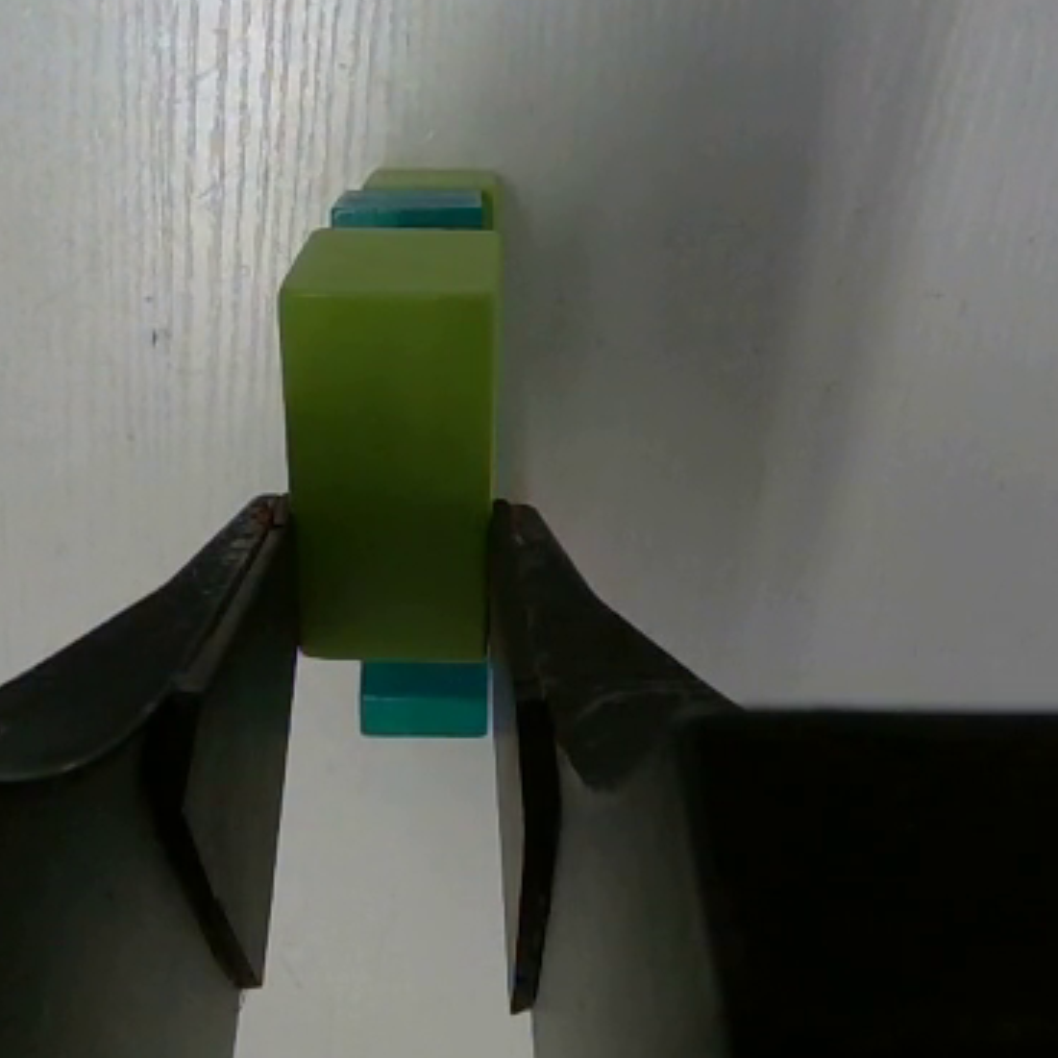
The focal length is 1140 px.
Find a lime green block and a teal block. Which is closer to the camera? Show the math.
Lime green block: pixel (384, 307), depth ≈ 12.5 cm
Teal block: pixel (410, 696), depth ≈ 21.3 cm
Depths: 12.5 < 21.3
Closer: lime green block
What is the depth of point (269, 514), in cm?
13.7
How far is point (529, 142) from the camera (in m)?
0.23
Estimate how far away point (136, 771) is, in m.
0.07
